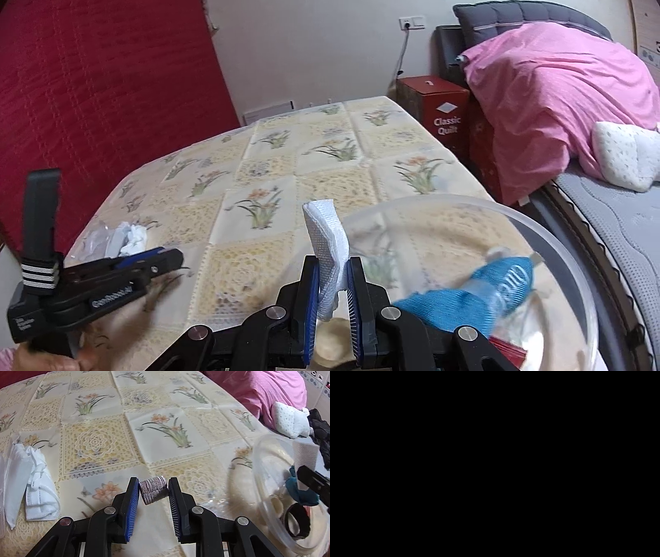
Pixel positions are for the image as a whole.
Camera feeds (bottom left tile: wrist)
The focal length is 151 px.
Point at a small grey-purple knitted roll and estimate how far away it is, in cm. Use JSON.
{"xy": [154, 489], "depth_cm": 11.3}
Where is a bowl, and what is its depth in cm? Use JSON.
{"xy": [259, 456], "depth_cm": 22.2}
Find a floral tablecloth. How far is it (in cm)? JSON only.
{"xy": [95, 441], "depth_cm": 19.2}
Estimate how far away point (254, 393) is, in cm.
80.8
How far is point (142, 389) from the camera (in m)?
0.31
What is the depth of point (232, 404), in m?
0.33
